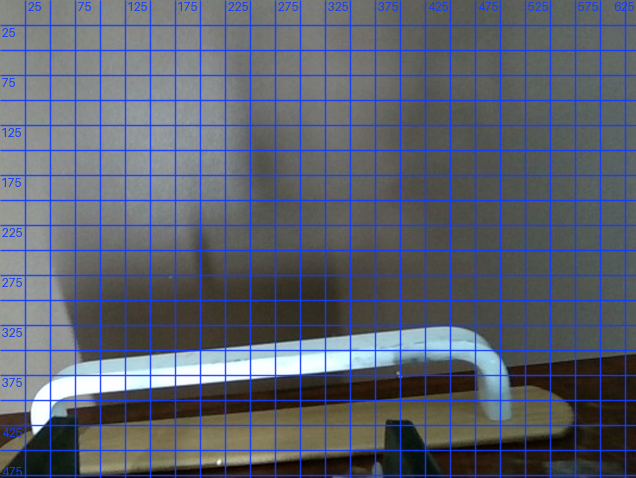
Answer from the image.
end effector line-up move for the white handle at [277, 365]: Right 1.4cm, up 1.8cm.
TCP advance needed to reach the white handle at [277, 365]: 1.2cm.
